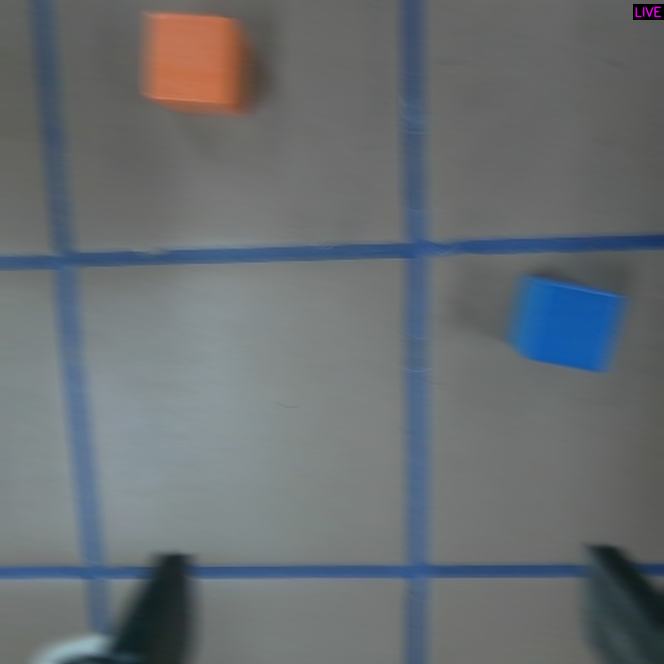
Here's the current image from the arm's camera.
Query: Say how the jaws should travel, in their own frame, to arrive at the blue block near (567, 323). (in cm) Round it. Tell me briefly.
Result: Move 13 centimeters to the right, 4 centimeters up and 24 centimeters forward.
